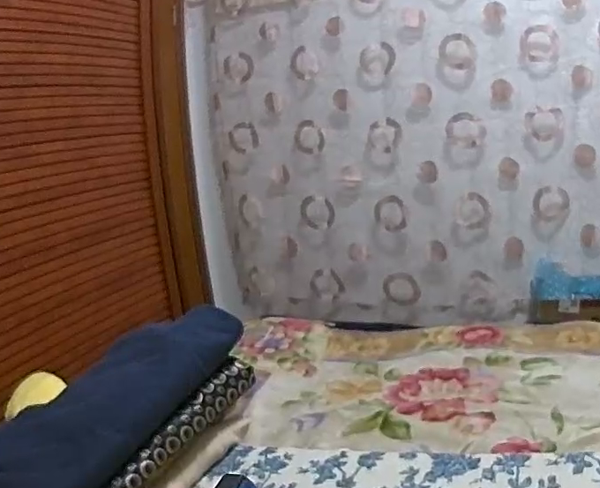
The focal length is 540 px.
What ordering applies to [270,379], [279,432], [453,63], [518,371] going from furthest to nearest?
[453,63] > [270,379] > [518,371] > [279,432]

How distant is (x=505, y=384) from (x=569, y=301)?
81.4cm

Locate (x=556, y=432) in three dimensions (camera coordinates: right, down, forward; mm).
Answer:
(477, 353, 897)

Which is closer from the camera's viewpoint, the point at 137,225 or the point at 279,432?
the point at 279,432

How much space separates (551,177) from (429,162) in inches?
19.08

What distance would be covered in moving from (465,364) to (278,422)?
19.67 inches

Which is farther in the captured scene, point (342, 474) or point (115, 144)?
point (115, 144)

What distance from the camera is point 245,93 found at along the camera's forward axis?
2.376m

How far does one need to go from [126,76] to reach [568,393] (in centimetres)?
134.4

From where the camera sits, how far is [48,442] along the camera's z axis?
42.4 centimetres

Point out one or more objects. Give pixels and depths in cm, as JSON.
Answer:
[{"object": "navy garment", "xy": [101, 421], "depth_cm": 45.5}, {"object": "yellow plush toy", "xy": [36, 390], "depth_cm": 78.5}]

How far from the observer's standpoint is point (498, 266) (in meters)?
2.070

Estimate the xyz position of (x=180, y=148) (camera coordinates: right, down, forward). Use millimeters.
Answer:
(-528, -417, 2308)

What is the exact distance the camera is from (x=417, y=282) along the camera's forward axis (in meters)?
2.214

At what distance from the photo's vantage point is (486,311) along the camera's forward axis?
2.114 meters

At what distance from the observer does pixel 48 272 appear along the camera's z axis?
3.622 ft

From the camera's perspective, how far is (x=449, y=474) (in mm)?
424

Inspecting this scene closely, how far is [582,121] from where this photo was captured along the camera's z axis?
1848 millimetres
